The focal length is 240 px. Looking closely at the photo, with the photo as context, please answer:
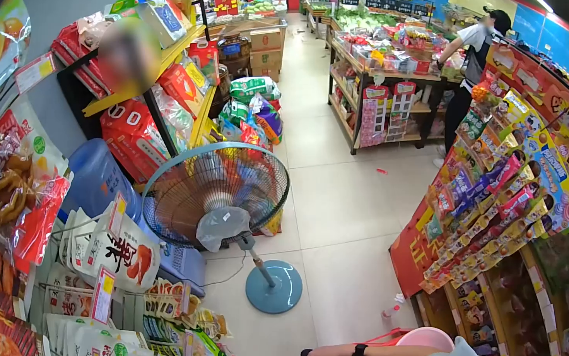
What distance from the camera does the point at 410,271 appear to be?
1247 mm

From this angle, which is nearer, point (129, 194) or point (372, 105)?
point (129, 194)

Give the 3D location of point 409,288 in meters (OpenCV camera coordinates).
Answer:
(0.809, 0.716, 1.280)

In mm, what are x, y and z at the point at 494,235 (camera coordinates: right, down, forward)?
(659, 171, 517)

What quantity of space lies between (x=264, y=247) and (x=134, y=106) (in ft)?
4.060

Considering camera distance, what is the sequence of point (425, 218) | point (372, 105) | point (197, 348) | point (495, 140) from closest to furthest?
point (495, 140) → point (197, 348) → point (425, 218) → point (372, 105)

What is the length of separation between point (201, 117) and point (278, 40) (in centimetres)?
205.7

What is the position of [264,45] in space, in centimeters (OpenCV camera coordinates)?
(-32.0, -190.4, 303.0)

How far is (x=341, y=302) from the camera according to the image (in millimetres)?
1312

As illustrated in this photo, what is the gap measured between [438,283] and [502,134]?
882mm

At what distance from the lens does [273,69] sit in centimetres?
330.9

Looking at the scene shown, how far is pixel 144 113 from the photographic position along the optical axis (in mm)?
988

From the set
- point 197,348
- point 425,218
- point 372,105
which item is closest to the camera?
point 197,348

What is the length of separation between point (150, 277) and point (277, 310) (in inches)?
38.83

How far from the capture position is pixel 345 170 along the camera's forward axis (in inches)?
85.84

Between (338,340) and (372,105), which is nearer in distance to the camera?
(338,340)

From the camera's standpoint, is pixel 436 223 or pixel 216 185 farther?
pixel 436 223

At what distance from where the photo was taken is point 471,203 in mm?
642

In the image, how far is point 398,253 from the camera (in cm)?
140.6

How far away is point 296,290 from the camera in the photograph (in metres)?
1.439

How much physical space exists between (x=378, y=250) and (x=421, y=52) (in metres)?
1.785

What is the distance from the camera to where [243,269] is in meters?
1.484

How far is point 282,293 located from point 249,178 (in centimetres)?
80.3
